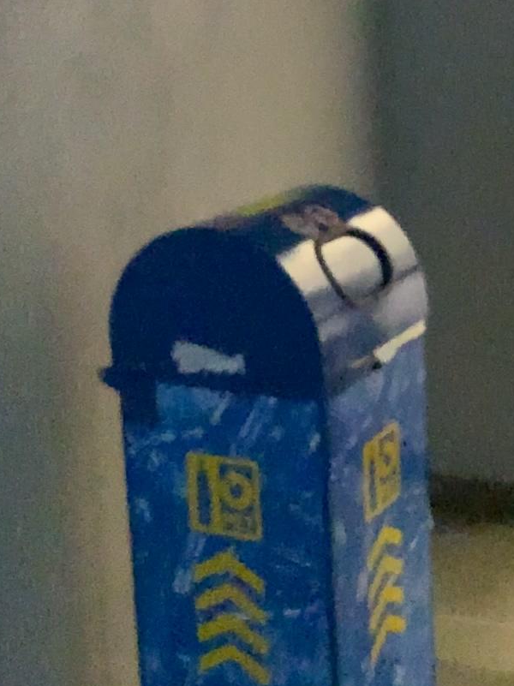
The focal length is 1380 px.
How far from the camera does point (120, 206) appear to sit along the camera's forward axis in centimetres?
248

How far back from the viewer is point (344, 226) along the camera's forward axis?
7.00ft

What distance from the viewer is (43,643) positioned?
2.40m

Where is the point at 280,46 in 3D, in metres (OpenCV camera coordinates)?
(0.05, -0.65, 3.01)

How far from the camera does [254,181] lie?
2951 mm

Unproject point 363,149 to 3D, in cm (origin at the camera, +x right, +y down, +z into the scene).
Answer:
(27, -49, 348)

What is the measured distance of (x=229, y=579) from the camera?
2.17 meters

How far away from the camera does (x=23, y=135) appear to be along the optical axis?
2217mm

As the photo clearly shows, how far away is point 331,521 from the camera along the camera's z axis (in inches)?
80.6

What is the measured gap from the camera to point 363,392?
2.07 m

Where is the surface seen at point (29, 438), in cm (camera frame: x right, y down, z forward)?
(-37, 15, 233)

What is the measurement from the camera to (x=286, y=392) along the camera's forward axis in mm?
2036
